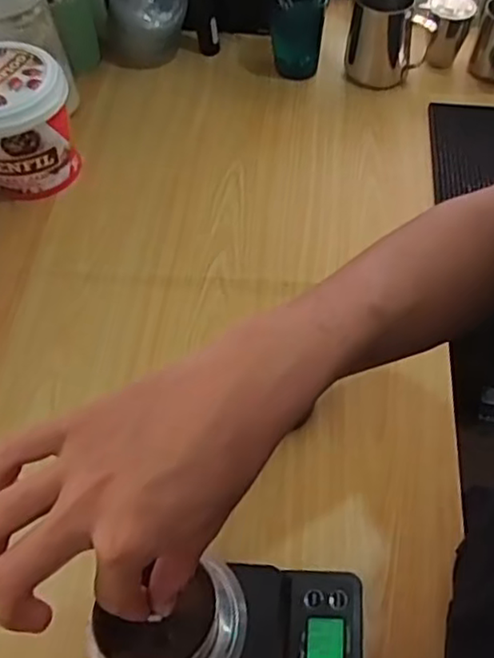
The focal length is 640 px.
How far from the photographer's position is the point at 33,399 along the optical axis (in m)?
0.667

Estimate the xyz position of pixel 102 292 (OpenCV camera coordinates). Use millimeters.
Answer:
(-150, -40, 708)

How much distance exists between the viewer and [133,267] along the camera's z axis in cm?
71.9

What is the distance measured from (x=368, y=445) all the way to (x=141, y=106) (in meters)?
0.520

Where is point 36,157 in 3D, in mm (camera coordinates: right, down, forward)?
(-225, -188, 728)

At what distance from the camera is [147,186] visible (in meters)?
0.775

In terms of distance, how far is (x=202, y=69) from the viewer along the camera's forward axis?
2.897 feet

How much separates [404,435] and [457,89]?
0.510 m

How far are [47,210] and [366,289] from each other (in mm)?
537

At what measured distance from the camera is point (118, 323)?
0.692 metres

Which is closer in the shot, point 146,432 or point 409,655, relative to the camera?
point 146,432

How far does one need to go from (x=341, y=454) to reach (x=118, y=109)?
0.529 m

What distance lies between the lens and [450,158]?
0.775 metres

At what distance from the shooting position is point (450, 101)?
831mm

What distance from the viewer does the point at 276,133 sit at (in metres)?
0.803

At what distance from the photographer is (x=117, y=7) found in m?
0.857

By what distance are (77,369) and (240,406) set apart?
0.431 m

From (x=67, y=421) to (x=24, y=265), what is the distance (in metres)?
0.473

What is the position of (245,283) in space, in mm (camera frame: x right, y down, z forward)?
(1, -49, 686)

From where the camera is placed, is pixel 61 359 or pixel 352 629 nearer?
pixel 352 629

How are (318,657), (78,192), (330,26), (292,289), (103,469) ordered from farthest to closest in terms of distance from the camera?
(330,26) > (78,192) > (292,289) > (318,657) > (103,469)

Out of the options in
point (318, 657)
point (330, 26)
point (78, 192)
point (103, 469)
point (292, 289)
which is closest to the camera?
point (103, 469)

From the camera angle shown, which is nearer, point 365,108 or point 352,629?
point 352,629
